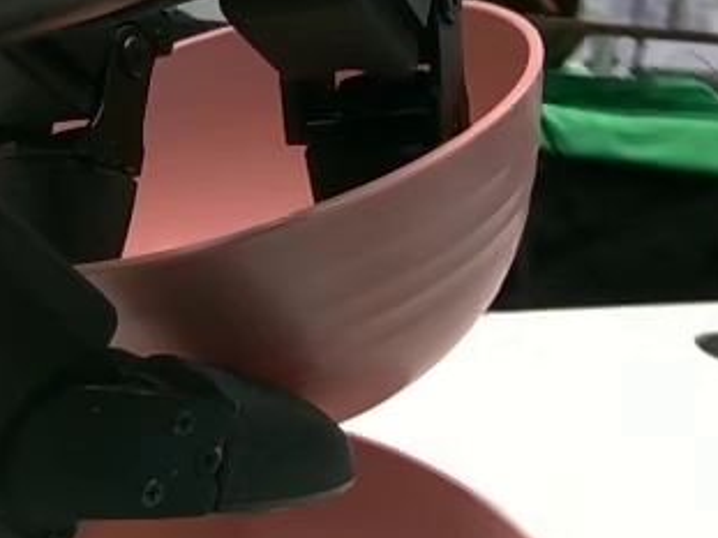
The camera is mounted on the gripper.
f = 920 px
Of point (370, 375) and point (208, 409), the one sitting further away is point (370, 375).
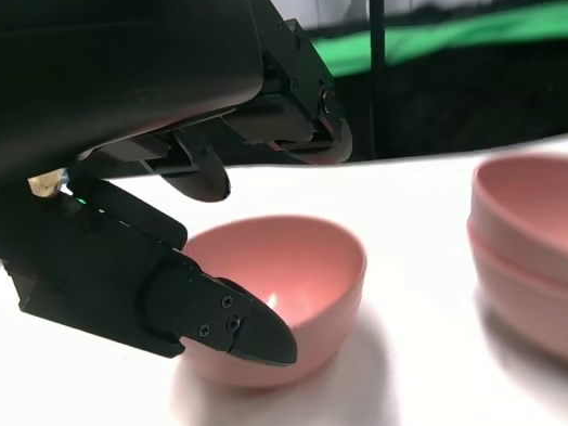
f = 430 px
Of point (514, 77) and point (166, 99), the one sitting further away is point (514, 77).
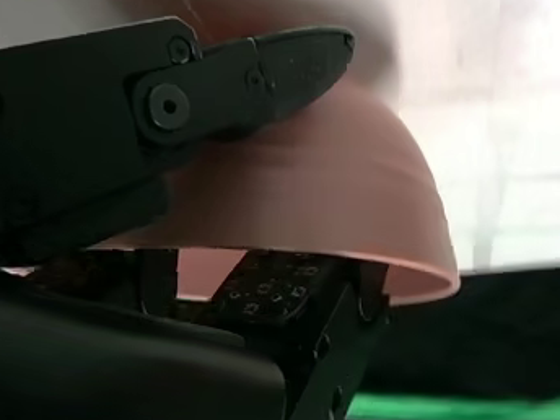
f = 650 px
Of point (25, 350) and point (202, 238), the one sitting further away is point (202, 238).
